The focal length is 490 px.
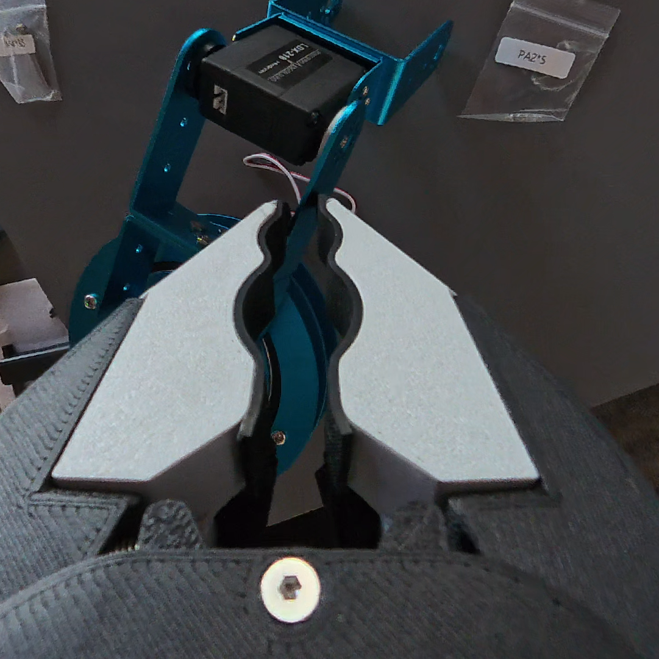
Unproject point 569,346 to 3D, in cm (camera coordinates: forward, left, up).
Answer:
(23.5, -10.9, -0.6)

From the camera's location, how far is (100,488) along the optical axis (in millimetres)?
67

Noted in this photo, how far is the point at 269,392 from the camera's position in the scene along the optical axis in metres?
0.191

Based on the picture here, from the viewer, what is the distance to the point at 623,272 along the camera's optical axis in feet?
0.709

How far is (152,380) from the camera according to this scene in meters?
0.079

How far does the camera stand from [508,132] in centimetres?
20.8

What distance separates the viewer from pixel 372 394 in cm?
7.9

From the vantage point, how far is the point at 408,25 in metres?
0.202

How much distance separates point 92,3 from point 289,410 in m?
0.243

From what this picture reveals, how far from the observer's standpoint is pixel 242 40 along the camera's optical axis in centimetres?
14.7

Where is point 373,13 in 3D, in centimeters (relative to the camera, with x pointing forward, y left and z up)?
(20.4, -2.0, 14.4)

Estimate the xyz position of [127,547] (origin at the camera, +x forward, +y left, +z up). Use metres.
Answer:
(0.065, 0.025, -0.026)

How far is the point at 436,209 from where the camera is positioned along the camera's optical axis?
22.9cm
